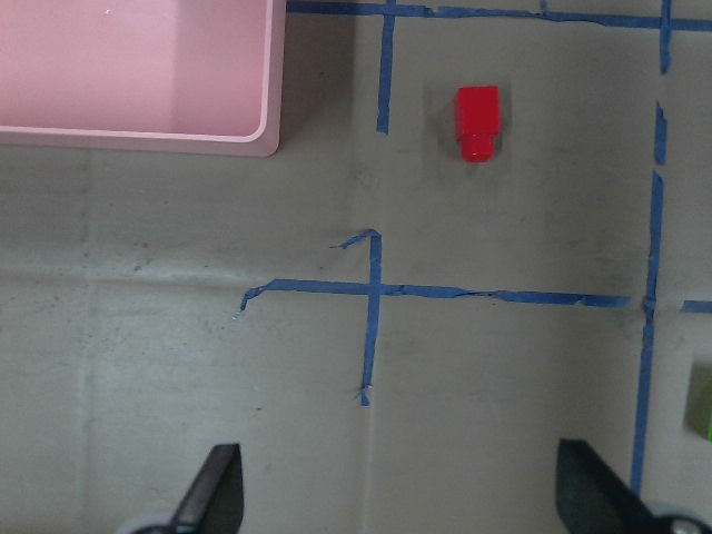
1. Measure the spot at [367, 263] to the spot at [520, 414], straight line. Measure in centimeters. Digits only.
18.7
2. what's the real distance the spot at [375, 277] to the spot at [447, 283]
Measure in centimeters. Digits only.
6.3
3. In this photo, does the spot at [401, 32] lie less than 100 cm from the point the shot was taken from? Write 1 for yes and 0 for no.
1
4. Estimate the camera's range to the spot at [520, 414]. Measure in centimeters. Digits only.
44.9
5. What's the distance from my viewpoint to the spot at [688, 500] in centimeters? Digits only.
44.9
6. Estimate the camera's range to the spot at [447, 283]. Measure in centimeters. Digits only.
44.7
